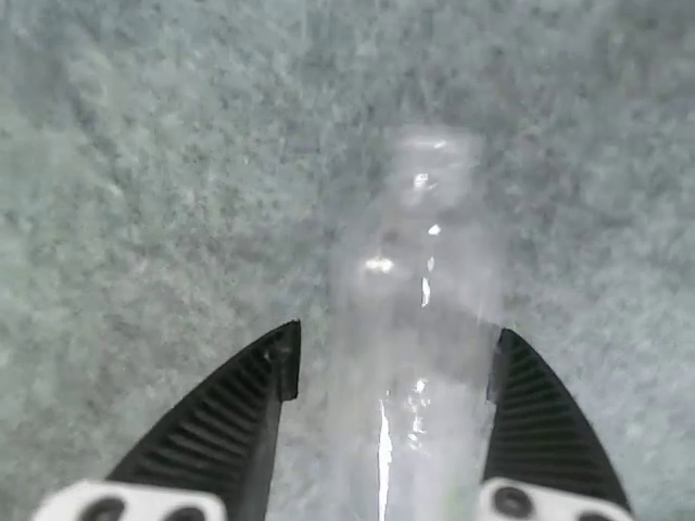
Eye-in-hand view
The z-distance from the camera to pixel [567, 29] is 0.122 m.
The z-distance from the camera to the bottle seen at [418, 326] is 0.144 m.
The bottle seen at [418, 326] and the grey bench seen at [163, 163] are 0.085 m apart.
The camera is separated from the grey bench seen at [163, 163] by 0.134 m.
